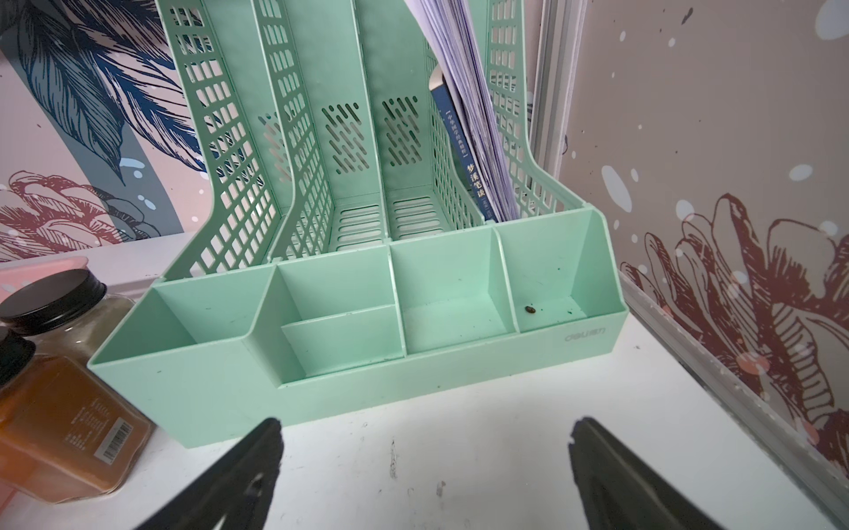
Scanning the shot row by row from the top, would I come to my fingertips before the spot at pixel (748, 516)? yes
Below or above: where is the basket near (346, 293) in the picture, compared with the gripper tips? above
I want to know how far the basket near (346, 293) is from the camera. roughly 9.4 in
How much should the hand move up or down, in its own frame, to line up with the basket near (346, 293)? down by 1.5 in
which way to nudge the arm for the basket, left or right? left
